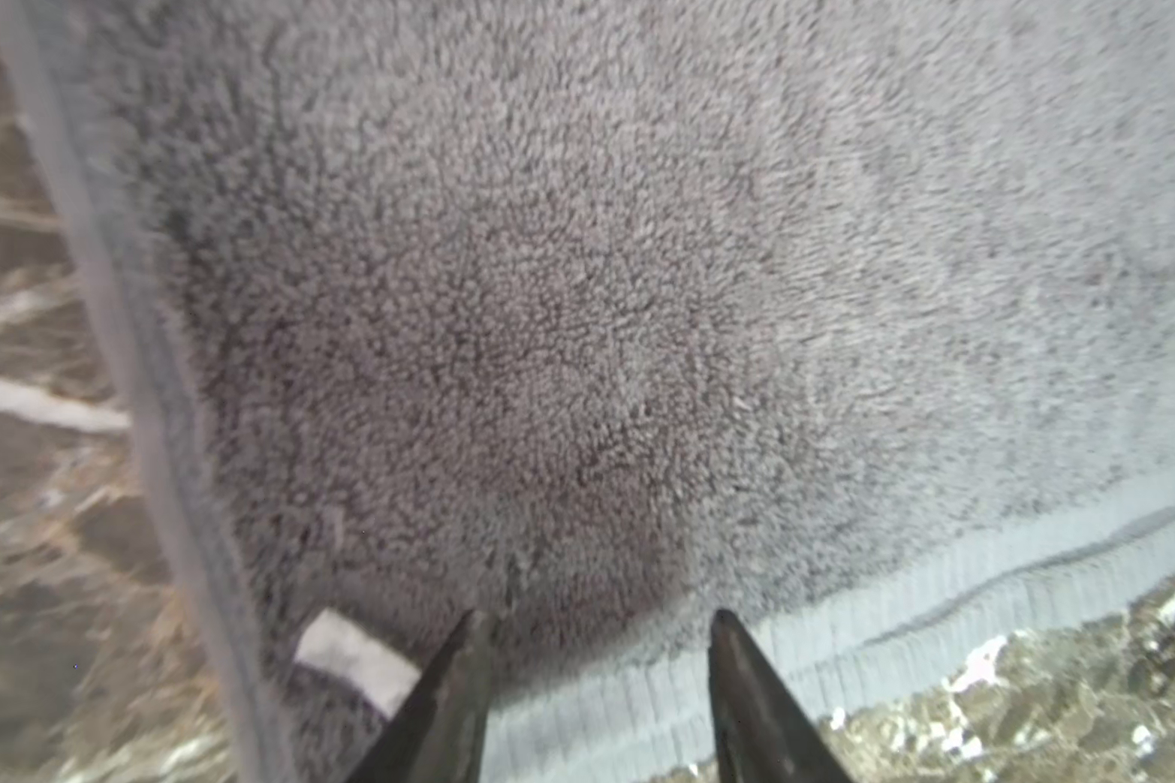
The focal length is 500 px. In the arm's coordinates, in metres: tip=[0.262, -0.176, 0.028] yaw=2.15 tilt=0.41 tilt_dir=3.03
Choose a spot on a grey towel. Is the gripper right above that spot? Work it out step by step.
Grey towel: at (657, 262)
Going straight down, the gripper lands at: (569, 584)
Offset right in the image ≈ 0.018 m
Offset up in the image ≈ 0.066 m
Image right, in the arm's axes = (cos(yaw), sin(yaw)) = (cos(2.15), sin(2.15)) = (-0.547, 0.837)
Image up, in the arm's axes = (-sin(yaw), cos(yaw)) = (-0.837, -0.547)
Move = offset right · image right + offset up · image up = 0.018 · (-0.547, 0.837) + 0.066 · (-0.837, -0.547) = (-0.065, -0.021) m
Goal = tip + move = (0.262, -0.176) + (-0.065, -0.021) = (0.197, -0.197) m
Distance to move = √((-0.065)² + (-0.021)²) = 0.068 m
Lined up (within 0.02 m)? 0.068 ≥ 0.02, so no
